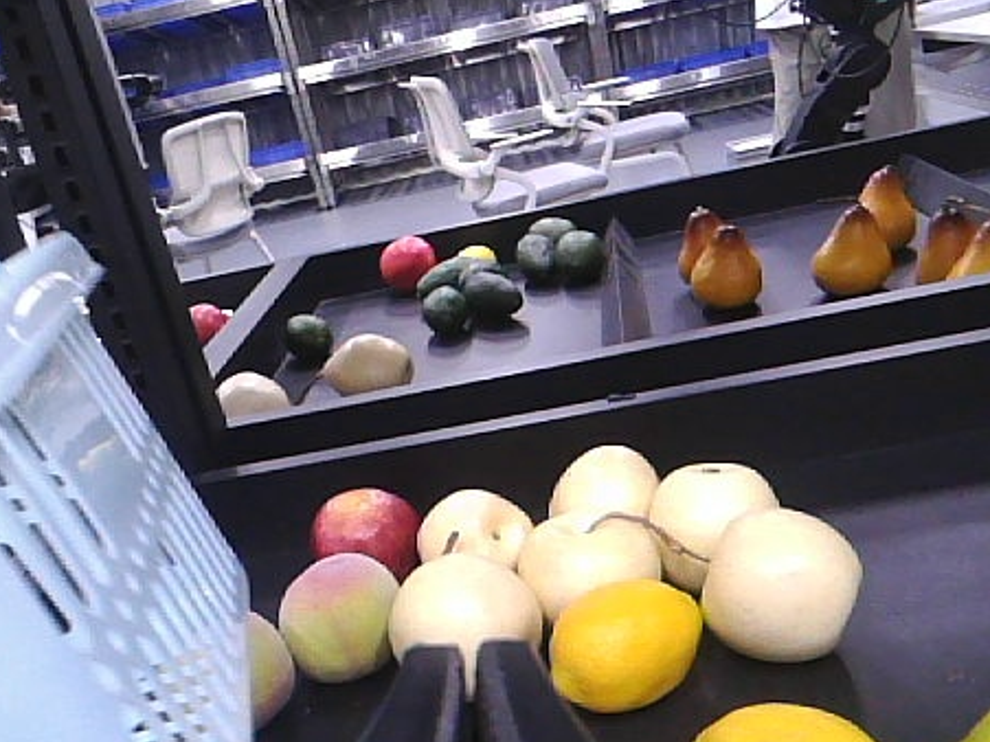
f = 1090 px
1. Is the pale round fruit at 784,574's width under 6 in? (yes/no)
Yes
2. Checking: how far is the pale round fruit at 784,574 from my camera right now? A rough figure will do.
About 56 cm
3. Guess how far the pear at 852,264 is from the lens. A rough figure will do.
About 110 cm
